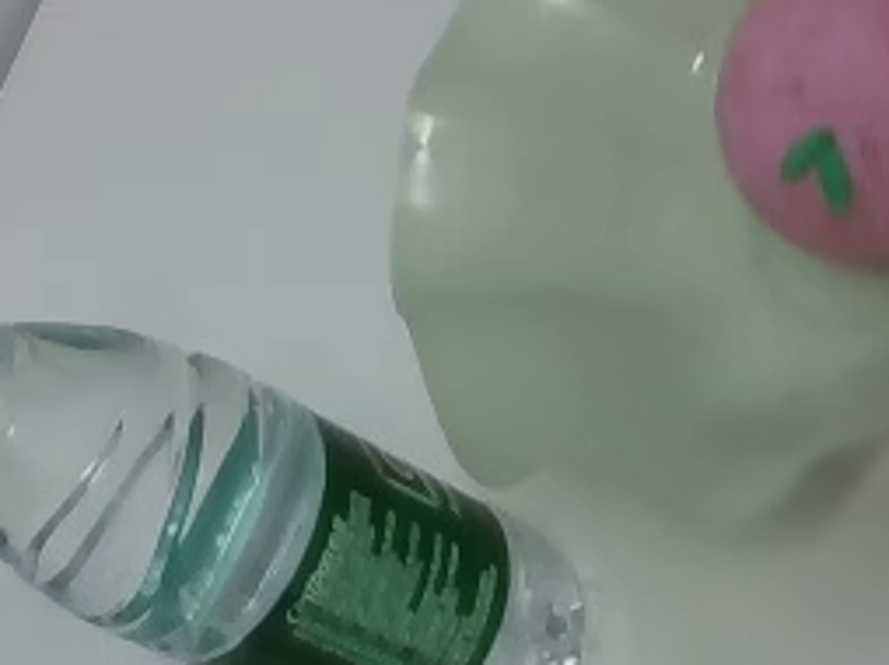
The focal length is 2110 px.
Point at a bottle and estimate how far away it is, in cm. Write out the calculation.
Location: (162, 491)
Opposite edges: (129, 639), (248, 378)
Apparent span = √((248 − 129)² + (639 − 378)²) = 287 px
Physical span ≈ 5.8 cm
Depth = focal length × physical span ÷ apparent span = 2110 × 5.8 ÷ 287 = 42.6 cm
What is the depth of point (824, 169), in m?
0.401
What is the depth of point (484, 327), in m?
0.465
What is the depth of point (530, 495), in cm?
50.7
